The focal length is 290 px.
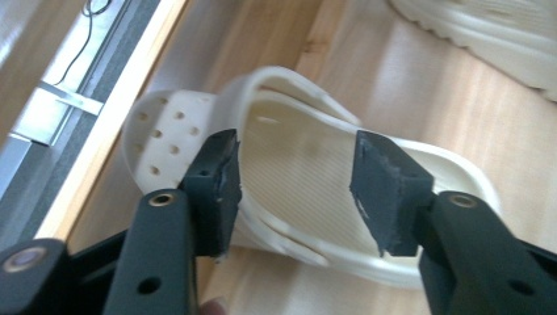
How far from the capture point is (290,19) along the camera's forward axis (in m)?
0.29

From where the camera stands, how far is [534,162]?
0.18 meters

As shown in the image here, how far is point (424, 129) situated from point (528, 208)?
7.9 cm

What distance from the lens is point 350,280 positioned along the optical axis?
7.89 inches

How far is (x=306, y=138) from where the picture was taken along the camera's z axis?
0.23 meters

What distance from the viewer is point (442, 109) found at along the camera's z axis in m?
0.21

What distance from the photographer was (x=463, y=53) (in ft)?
0.72

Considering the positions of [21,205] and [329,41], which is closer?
[329,41]

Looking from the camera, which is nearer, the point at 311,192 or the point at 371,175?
the point at 371,175

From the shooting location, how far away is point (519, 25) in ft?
0.58

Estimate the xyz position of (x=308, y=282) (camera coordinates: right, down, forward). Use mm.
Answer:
(23, 93, 210)

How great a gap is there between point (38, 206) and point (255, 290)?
1.44 meters

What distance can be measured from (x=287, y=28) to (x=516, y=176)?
0.23 meters

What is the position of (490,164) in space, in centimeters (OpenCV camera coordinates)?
(14.5, 0.5, 19.1)

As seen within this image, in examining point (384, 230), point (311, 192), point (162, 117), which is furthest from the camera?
point (311, 192)

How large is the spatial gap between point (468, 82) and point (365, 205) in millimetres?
174

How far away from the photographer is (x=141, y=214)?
0.07 metres

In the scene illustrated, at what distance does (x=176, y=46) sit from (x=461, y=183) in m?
0.32

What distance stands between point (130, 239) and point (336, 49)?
0.813ft

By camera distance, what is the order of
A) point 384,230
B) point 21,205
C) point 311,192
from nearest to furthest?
point 384,230 < point 311,192 < point 21,205

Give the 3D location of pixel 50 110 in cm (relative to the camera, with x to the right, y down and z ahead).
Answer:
(-111.7, -22.7, 139.1)

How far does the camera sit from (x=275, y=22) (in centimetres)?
29.2

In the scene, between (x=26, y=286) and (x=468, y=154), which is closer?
(x=26, y=286)
